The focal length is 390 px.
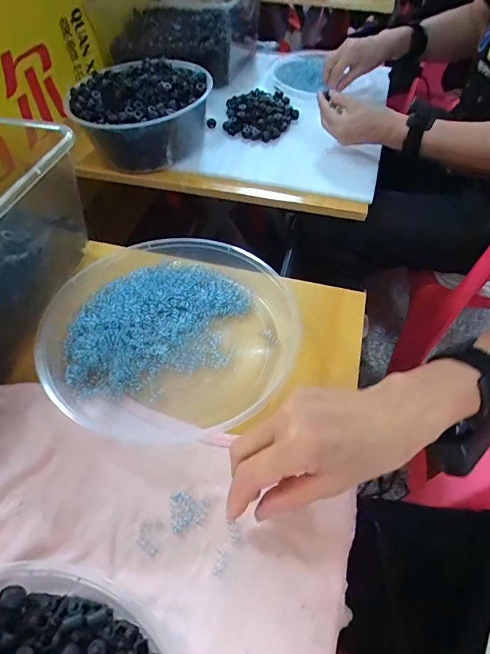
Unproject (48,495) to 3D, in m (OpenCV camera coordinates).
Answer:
(-0.152, 0.131, 0.300)

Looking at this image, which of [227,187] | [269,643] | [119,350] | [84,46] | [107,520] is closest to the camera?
[269,643]

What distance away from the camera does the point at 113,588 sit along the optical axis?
0.862ft

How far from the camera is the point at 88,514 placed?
0.291m

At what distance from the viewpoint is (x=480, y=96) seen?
0.616 meters

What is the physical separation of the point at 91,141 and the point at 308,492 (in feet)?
2.020

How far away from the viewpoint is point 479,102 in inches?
24.98

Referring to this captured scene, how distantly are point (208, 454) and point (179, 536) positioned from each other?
0.202ft

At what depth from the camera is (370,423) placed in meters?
0.245

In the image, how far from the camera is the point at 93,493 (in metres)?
0.300

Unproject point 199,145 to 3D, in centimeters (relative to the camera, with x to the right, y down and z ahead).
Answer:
(-8.0, -32.2, 68.4)

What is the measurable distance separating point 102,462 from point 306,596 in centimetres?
18.2

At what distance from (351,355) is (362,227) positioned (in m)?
0.308

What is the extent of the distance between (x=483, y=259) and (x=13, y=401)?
2.107ft

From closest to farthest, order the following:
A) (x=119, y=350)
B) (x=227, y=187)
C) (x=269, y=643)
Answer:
(x=269, y=643)
(x=119, y=350)
(x=227, y=187)

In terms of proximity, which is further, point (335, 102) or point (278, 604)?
point (335, 102)

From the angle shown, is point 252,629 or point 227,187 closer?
point 252,629

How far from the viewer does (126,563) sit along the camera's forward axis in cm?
27.2

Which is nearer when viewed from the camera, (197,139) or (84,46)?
(197,139)

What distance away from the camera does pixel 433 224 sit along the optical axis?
1.946ft

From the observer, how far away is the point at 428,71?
2.772 feet

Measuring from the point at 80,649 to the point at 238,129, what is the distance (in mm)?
719

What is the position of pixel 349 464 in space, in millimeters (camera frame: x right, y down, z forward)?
(65, 85, 240)
